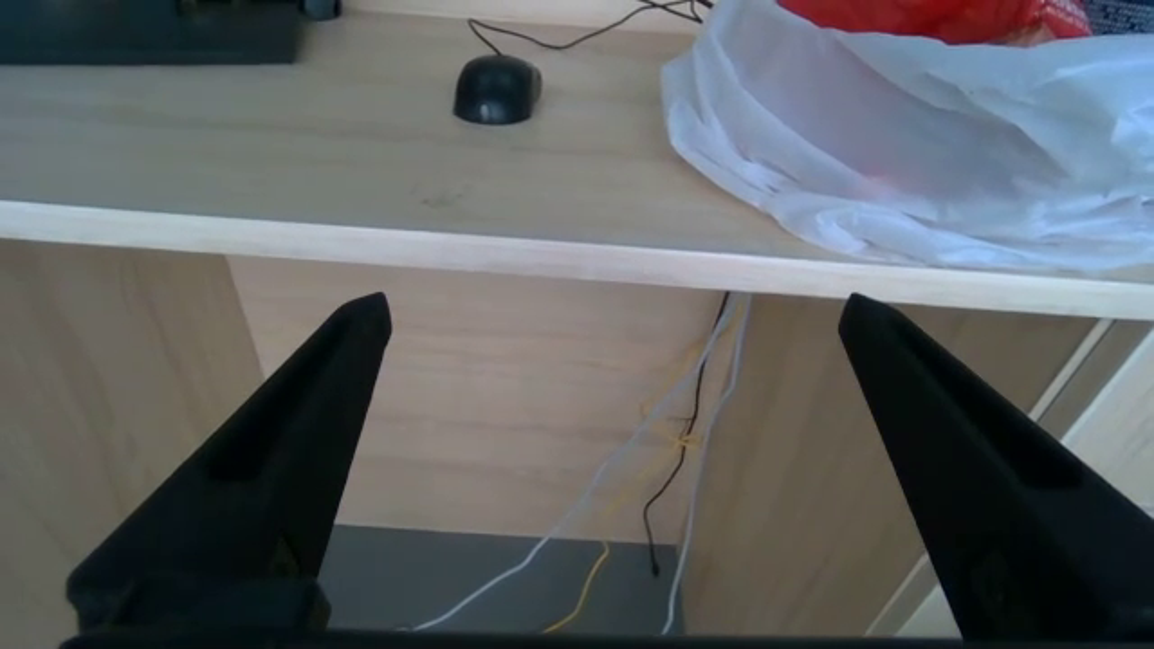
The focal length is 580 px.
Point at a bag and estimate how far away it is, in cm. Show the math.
Location: (902, 125)
Edge pixels: (898, 261), (918, 39)
Size in pixels = √((918 − 898)² + (261 − 39)²) = 223 px
True size ≈ 9.3 cm
Depth = focal length × true size ÷ size in pixels = 580 × 9.3 ÷ 223 = 24.2 cm
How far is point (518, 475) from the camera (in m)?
1.041
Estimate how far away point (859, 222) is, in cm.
25.4
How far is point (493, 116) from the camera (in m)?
0.370
